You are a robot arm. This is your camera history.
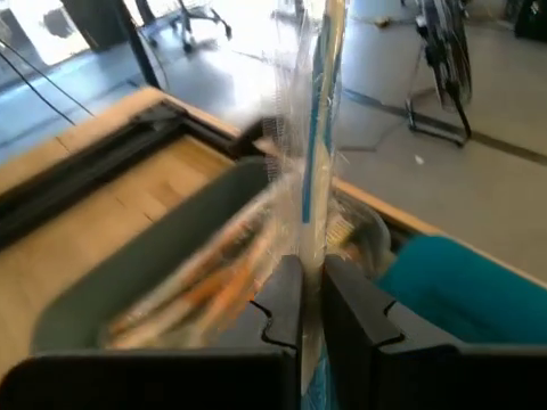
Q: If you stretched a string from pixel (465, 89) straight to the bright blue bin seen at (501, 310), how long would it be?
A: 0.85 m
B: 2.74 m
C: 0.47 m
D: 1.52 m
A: D
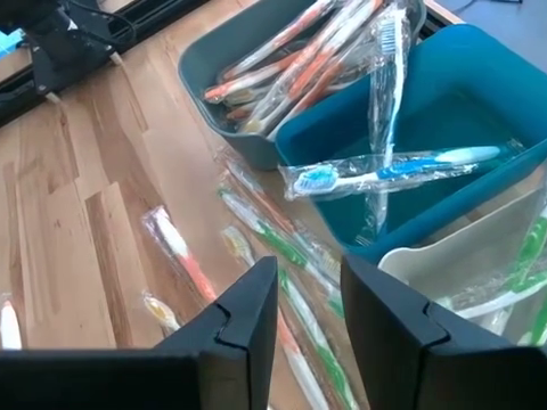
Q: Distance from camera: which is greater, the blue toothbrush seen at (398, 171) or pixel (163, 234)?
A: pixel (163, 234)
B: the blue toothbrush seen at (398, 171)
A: A
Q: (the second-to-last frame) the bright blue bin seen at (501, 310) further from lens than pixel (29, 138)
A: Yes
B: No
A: B
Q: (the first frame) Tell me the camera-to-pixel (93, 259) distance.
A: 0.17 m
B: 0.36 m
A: B
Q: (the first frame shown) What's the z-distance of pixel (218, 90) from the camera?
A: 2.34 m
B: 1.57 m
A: A
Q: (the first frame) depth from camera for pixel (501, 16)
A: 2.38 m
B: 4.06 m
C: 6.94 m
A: A
